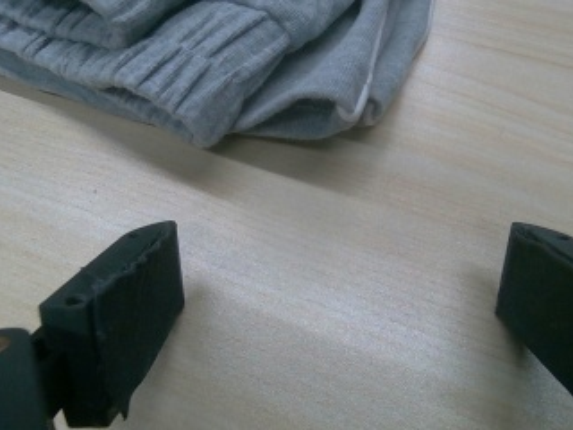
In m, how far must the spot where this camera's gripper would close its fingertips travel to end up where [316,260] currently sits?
0.009

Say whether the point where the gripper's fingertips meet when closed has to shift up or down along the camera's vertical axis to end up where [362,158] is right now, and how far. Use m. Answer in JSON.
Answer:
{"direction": "up", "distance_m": 0.025}

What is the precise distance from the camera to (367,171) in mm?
126

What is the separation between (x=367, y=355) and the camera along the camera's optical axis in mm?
102

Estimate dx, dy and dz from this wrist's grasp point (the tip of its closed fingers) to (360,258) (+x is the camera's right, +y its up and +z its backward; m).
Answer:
(0.008, -0.006, -0.001)

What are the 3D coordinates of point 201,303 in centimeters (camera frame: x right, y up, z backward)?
(-2.4, -2.5, -11.0)

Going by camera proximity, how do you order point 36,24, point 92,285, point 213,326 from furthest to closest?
point 36,24
point 213,326
point 92,285

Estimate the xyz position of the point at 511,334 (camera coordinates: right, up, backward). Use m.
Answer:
(0.061, -0.032, -0.102)

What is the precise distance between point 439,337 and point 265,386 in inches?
1.88

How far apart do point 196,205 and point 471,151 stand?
0.302 ft

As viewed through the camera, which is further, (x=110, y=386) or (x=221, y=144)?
(x=221, y=144)

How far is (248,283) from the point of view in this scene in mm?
112

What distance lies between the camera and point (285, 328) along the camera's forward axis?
0.106 meters

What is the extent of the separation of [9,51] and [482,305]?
17.2cm

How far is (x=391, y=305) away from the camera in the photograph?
10.7 centimetres

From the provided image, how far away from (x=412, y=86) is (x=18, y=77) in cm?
14.3

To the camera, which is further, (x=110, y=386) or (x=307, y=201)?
(x=307, y=201)

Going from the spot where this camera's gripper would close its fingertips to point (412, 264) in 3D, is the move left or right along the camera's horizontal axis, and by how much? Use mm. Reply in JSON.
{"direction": "right", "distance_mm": 23}

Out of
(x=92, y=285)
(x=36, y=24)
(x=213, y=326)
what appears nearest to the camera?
(x=92, y=285)

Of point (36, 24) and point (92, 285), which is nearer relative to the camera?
point (92, 285)

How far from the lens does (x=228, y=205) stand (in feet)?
0.403

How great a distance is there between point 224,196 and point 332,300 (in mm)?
47

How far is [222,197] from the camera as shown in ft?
0.407

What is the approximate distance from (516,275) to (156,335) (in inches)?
3.02

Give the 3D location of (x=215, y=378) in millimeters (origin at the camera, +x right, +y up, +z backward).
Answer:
(-18, -42, -101)

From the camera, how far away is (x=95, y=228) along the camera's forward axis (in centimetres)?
12.2

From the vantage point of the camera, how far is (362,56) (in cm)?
10.9
